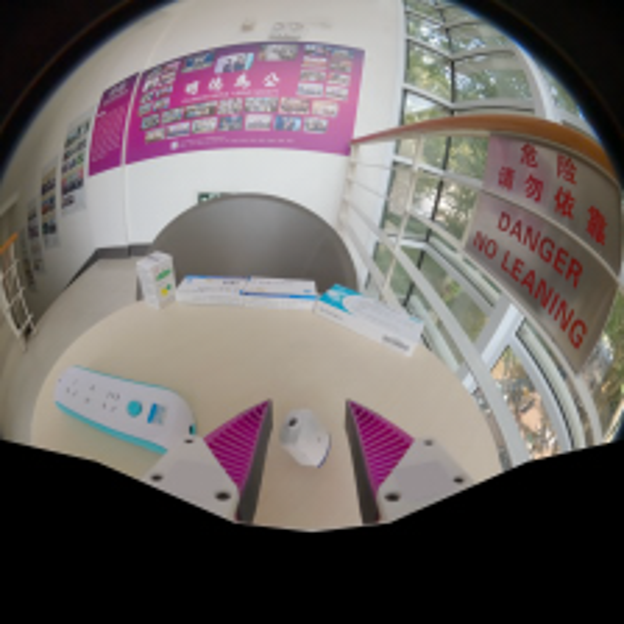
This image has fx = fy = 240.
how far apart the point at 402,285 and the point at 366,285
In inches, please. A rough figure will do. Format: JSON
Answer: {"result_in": 24}
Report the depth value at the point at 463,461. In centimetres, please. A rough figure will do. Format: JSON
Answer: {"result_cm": 18}
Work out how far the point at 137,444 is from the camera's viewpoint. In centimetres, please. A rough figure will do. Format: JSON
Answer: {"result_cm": 14}
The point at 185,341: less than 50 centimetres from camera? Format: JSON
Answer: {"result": true}
